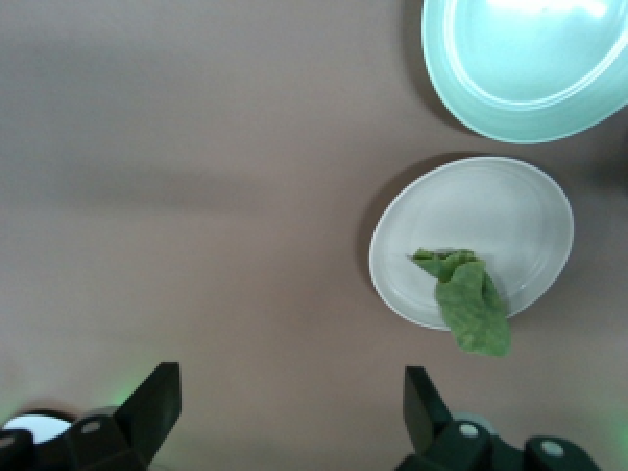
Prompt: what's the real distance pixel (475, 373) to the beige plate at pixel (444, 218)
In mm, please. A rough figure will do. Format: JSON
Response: {"result_mm": 238}

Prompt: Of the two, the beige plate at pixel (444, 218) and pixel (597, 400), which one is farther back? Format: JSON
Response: {"result": "pixel (597, 400)"}

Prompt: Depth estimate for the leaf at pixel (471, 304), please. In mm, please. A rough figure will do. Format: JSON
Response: {"result_mm": 400}

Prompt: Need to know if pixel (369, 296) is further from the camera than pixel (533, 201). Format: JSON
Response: {"result": true}

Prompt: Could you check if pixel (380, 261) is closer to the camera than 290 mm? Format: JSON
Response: {"result": false}

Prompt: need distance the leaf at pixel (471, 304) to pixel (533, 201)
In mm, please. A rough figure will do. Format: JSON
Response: {"result_mm": 120}

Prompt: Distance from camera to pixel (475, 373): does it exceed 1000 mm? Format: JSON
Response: {"result": false}

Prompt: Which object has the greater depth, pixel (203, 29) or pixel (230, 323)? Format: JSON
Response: {"result": "pixel (230, 323)"}

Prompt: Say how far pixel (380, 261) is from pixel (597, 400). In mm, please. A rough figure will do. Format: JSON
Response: {"result_mm": 384}

